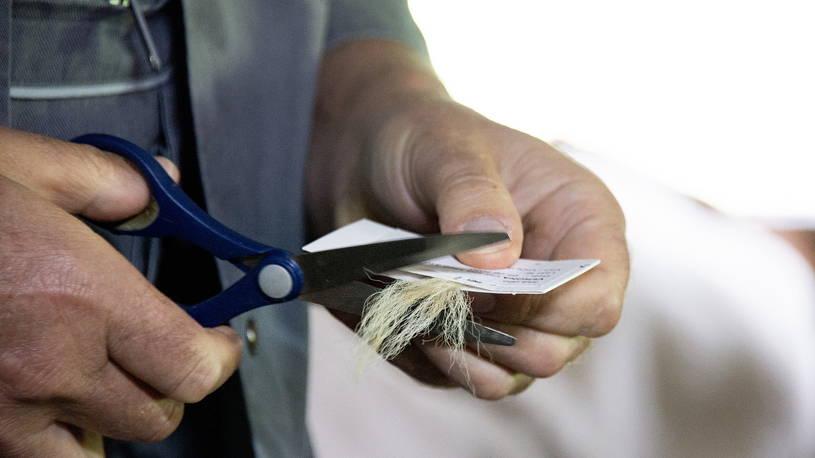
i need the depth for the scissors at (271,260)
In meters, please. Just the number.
0.214
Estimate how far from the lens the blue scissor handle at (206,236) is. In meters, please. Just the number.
0.226
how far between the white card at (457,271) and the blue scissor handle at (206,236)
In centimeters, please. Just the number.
8.6
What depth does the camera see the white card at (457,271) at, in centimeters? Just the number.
22.4
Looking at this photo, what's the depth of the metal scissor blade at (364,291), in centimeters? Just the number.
21.6
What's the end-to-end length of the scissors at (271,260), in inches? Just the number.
6.2
